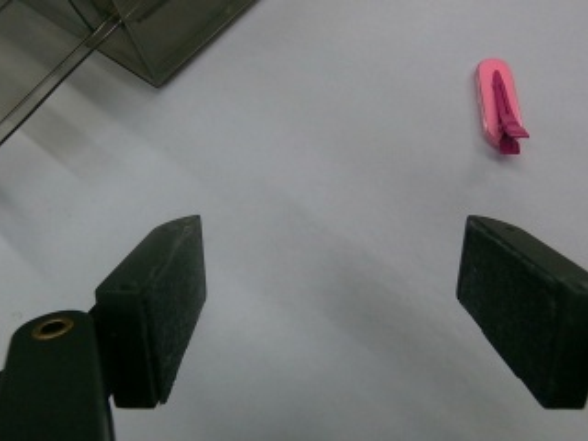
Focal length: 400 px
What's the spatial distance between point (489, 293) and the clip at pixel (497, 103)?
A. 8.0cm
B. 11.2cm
B
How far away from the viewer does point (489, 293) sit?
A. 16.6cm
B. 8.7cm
B
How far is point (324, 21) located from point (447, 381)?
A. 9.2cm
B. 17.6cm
B
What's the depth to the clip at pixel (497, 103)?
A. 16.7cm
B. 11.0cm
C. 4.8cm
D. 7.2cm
A
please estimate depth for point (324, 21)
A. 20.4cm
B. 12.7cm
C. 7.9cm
A
